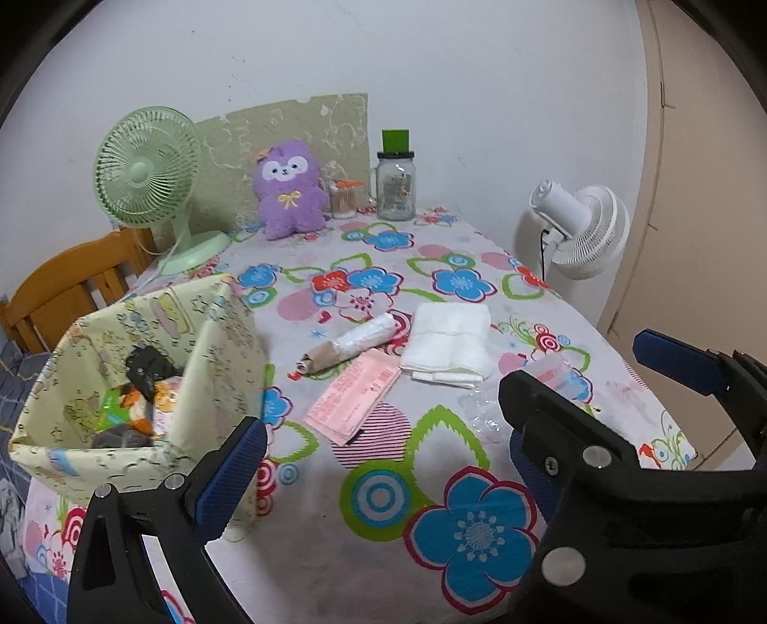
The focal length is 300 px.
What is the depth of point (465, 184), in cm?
69.4
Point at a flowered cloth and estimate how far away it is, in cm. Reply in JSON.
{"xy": [384, 499], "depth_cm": 16.8}
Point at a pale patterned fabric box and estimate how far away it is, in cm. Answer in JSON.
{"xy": [139, 379], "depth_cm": 17.9}
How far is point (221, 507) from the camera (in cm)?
6.7
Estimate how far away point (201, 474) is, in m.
0.07
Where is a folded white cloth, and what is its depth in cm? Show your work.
Location: (448, 343)
Edges: (408, 340), (487, 347)
Size in the image = √((487 - 408)² + (347 - 340)²) = 79 px
Actual size ≈ 6.9 cm
Distance = focal length · actual size / size in the image = 300 · 6.9 / 79 = 26.2 cm
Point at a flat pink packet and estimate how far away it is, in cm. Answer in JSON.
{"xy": [355, 403], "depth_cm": 21.8}
